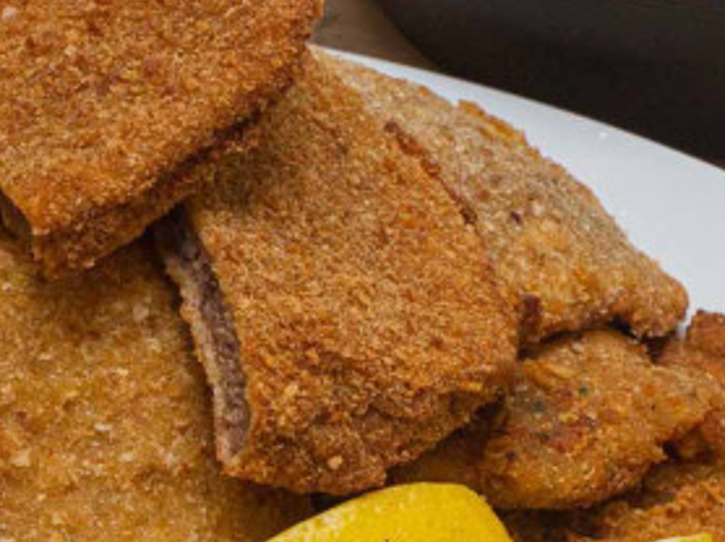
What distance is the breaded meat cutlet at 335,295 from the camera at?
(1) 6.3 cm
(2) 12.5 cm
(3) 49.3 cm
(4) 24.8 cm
3
